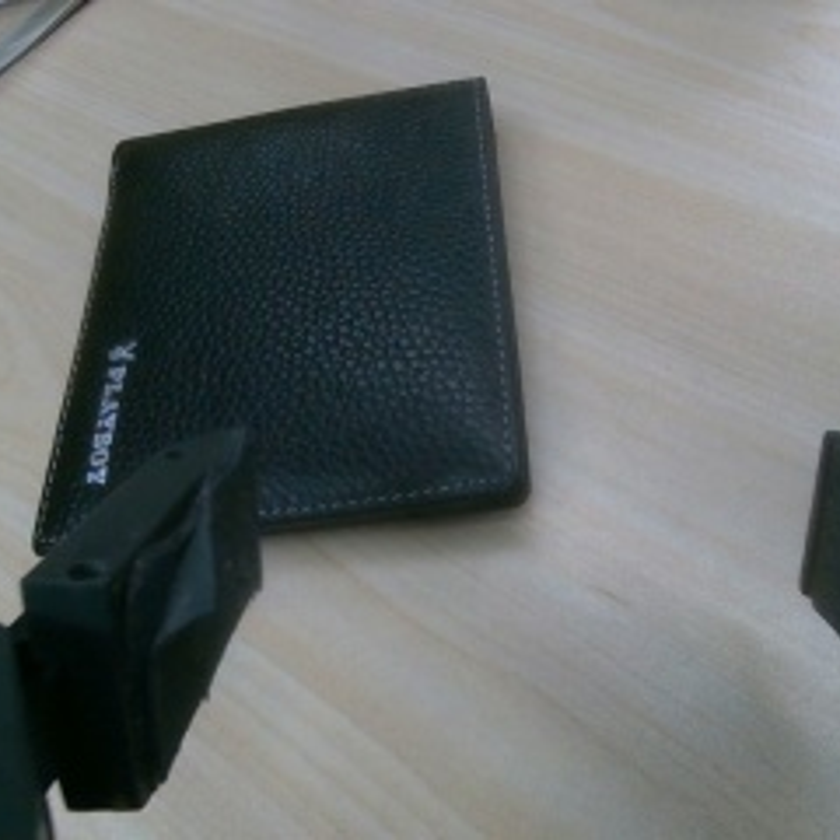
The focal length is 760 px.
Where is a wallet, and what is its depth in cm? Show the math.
Position in the image: (299, 316)
Edges: (80, 336), (509, 291)
Apparent span = √((509 - 80)² + (336 - 291)²) = 431 px
Physical span ≈ 9.5 cm
Depth = focal length × physical span / apparent span = 760 × 9.5 / 431 = 16.8 cm
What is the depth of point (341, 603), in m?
0.14
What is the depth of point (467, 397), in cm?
14.6
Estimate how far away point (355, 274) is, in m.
0.16
